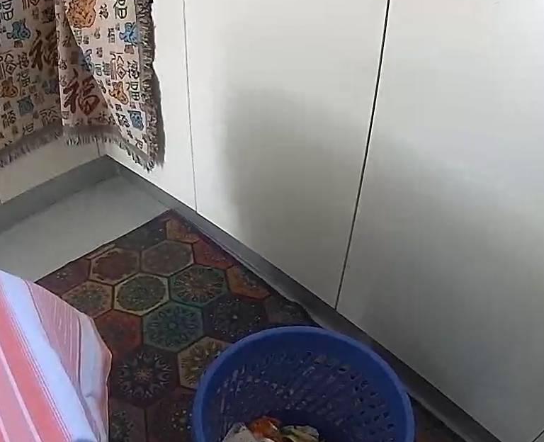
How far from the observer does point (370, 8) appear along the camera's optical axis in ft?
1.62

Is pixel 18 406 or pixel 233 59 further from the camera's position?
pixel 233 59

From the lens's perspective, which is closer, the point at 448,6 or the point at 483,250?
the point at 448,6

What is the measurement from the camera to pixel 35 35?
910 mm

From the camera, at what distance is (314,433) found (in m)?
0.64

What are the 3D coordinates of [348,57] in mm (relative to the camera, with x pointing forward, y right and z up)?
(551, 101, 224)

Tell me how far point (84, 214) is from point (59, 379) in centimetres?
103.3

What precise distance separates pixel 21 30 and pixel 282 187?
76.3cm

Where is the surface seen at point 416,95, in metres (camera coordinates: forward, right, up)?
(0.504, 0.175, 0.163)

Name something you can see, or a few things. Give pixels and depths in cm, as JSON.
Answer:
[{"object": "white cabinets", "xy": [508, 173], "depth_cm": 45.5}, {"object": "patterned rug", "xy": [183, 287], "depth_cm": 95.2}, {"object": "blue basket", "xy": [384, 414], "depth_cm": 50.8}]

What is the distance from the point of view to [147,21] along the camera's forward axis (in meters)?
0.82

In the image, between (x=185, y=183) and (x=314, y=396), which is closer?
(x=314, y=396)

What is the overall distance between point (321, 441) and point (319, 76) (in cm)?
56.5

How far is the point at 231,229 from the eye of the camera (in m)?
0.94

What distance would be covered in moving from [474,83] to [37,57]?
978 millimetres

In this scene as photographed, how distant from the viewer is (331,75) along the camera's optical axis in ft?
1.92

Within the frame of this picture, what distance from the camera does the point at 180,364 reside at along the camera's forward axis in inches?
30.68

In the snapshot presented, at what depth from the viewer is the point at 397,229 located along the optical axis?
1.997ft
